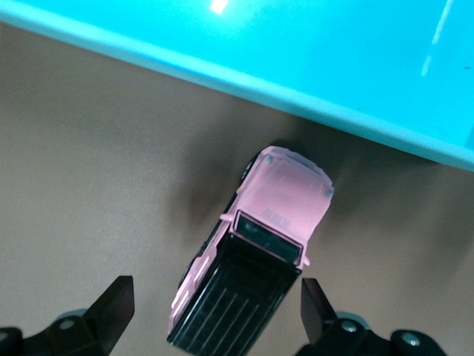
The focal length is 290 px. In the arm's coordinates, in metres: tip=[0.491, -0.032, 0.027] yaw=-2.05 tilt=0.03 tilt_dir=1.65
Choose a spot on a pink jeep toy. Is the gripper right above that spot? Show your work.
Pink jeep toy: at (252, 282)
Where the gripper would land: (219, 283)
Offset right in the picture ≈ 0.017 m
Offset up in the picture ≈ 0.015 m
Picture right, in the arm's axes = (cos(yaw), sin(yaw)) = (cos(-2.05), sin(-2.05)) = (-0.461, -0.887)
Picture up, in the arm's axes = (-sin(yaw), cos(yaw)) = (0.887, -0.461)
Move = offset right · picture right + offset up · picture up = 0.017 · (-0.461, -0.887) + 0.015 · (0.887, -0.461) = (0.005, -0.022) m
Target = tip + move = (0.491, -0.032) + (0.005, -0.022) = (0.496, -0.054) m
Distance to move = √(0.005² + (-0.022)²) = 0.023 m
Lined up (within 0.02 m)? 0.023 ≥ 0.02, so no
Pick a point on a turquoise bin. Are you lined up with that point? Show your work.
Turquoise bin: at (311, 44)
Where the gripper would land: (219, 283)
Offset right in the picture ≈ 0.057 m
Offset up in the picture ≈ 0.140 m
Picture right, in the arm's axes = (cos(yaw), sin(yaw)) = (cos(-2.05), sin(-2.05)) = (-0.461, -0.887)
Picture up, in the arm's axes = (-sin(yaw), cos(yaw)) = (0.887, -0.461)
Move = offset right · picture right + offset up · picture up = 0.057 · (-0.461, -0.887) + 0.140 · (0.887, -0.461) = (0.098, -0.115) m
Target = tip + move = (0.491, -0.032) + (0.098, -0.115) = (0.589, -0.147) m
Distance to move = √(0.098² + (-0.115)²) = 0.151 m
Lined up (within 0.02 m)? 0.151 ≥ 0.02, so no
